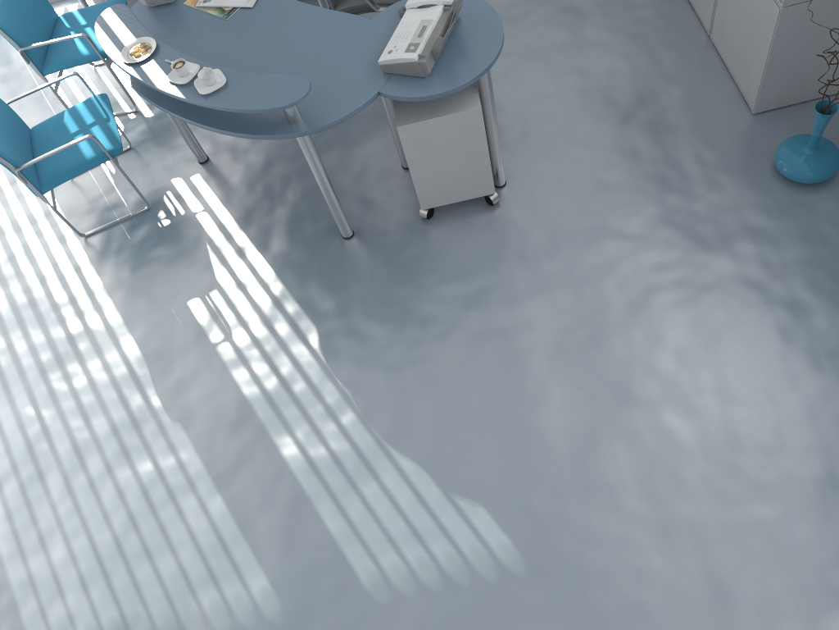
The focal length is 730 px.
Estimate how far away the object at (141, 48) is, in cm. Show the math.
Edge pixels: (123, 60), (155, 40)
Physical size ≈ 15.8 cm
Size in pixels = √((155 - 123)² + (60 - 40)²) = 38 px
Distance = focal length × physical size / size in pixels = 730 × 15.8 / 38 = 303.5 cm
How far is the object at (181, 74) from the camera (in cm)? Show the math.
Edge pixels: (168, 74), (196, 74)
Physical size ≈ 11.4 cm
Size in pixels = 196 - 168 = 28 px
Distance = focal length × physical size / size in pixels = 730 × 11.4 / 28 = 297.2 cm
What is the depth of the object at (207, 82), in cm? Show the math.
Edge pixels: (193, 81), (226, 81)
Physical size ≈ 12.6 cm
Size in pixels = 226 - 193 = 33 px
Distance = focal length × physical size / size in pixels = 730 × 12.6 / 33 = 278.7 cm
